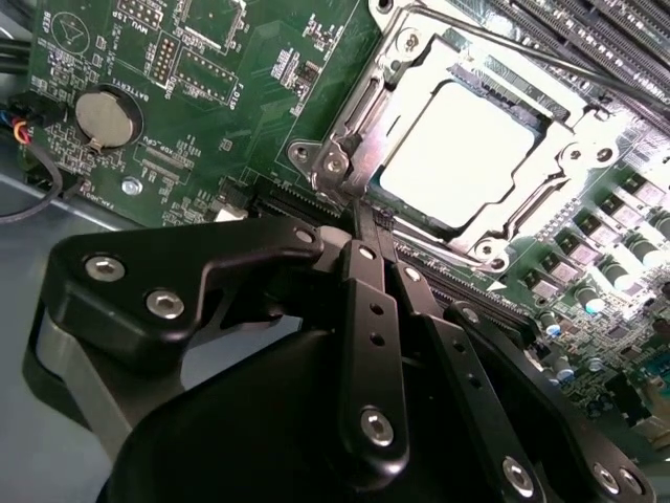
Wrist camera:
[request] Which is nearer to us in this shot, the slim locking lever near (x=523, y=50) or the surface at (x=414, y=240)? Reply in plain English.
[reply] The slim locking lever near (x=523, y=50), by the look of it.
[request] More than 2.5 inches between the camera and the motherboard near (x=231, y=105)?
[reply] yes
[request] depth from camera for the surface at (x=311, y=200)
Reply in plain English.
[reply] 6.5 inches.
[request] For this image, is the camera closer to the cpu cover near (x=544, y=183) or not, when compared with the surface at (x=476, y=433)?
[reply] no
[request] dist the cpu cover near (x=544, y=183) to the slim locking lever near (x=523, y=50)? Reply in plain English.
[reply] I get 1.9 inches.
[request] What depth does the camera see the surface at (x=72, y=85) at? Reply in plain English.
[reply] Approximately 5.7 inches.
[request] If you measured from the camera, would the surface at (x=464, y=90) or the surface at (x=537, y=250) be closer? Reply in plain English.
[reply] It looks like the surface at (x=464, y=90) is nearer.
